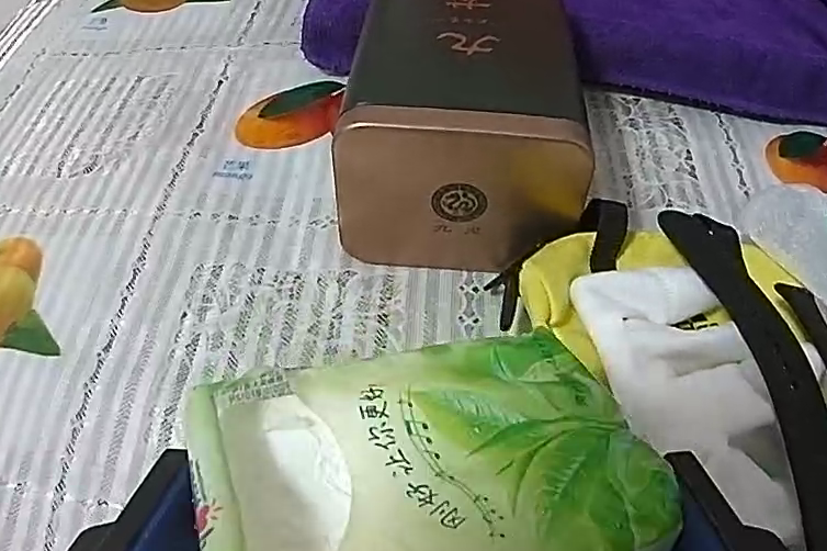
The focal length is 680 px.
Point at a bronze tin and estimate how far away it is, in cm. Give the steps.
Position in the image: (462, 113)
Endpoints: (343, 109), (588, 126)
Span in the image = √((588 - 343)² + (126 - 109)²) = 246 px
Physical span ≈ 7.5 cm
Distance from the camera = focal length × physical span / span in the image = 680 × 7.5 / 246 = 20.7 cm
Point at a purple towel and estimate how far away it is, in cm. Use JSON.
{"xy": [659, 3], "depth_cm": 37.2}
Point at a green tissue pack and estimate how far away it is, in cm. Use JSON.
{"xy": [429, 497], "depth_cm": 9.3}
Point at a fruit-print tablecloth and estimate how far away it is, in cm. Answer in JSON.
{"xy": [56, 135], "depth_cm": 28.7}
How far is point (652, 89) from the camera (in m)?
0.305
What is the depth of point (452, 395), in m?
0.110
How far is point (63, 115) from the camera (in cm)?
29.7
